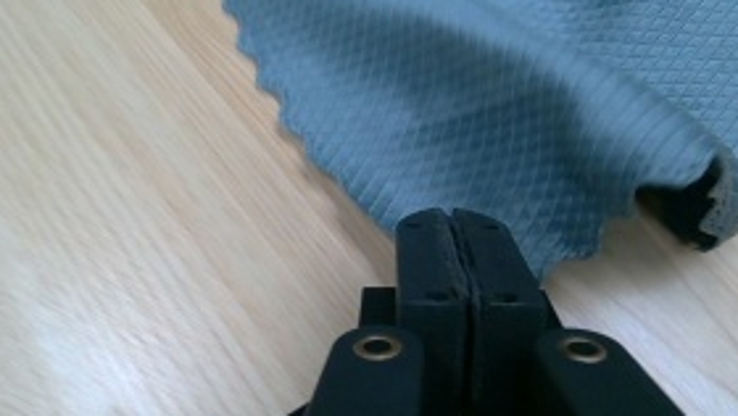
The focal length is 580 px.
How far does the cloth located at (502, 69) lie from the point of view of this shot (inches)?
Around 4.5 in.
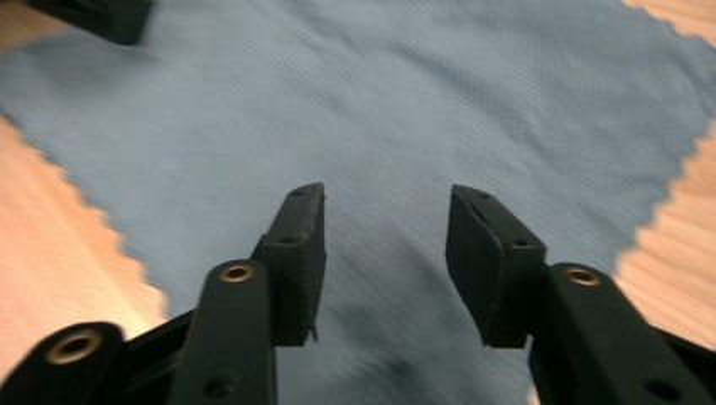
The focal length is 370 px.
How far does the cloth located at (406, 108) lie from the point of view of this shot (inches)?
Around 5.9 in.
